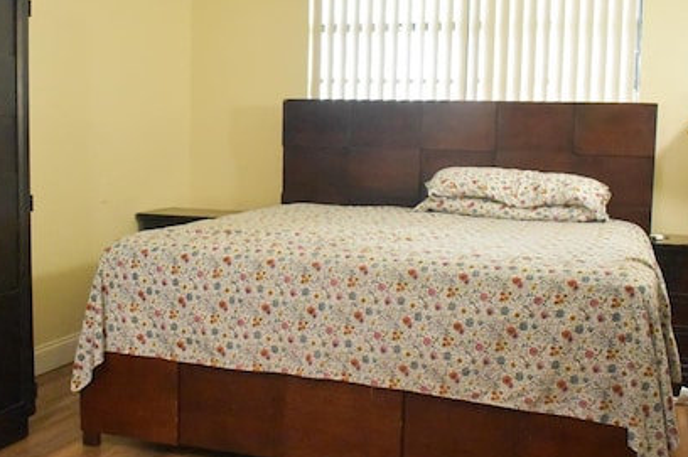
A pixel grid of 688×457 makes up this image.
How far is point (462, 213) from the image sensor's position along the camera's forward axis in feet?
14.4

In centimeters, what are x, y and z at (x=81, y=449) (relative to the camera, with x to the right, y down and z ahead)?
(-98, 82, 327)

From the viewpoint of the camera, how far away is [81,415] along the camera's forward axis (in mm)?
3299

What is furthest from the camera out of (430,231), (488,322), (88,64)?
(88,64)

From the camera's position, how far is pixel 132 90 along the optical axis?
4886 millimetres

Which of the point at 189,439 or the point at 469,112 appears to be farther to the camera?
the point at 469,112

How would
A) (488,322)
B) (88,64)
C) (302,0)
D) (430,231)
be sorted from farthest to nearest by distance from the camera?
(302,0)
(88,64)
(430,231)
(488,322)

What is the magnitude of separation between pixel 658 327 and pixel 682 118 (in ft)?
7.87

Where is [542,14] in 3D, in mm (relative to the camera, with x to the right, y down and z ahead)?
(1066, -1158, 4924)

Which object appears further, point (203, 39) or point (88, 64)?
point (203, 39)

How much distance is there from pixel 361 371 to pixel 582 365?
27.4 inches

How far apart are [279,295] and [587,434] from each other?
1.06 metres

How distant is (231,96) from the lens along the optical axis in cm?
546

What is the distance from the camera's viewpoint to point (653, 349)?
2666mm

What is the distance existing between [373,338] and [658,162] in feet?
8.21

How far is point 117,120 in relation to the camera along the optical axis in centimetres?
475

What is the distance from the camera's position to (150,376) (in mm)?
3218

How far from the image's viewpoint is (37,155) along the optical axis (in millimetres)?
4098

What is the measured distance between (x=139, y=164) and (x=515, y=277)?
9.24 feet

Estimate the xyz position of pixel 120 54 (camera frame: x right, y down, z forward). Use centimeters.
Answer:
(-120, -94, 474)

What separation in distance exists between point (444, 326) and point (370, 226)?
0.98m

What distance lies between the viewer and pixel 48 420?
3573 millimetres

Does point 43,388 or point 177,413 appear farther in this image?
point 43,388
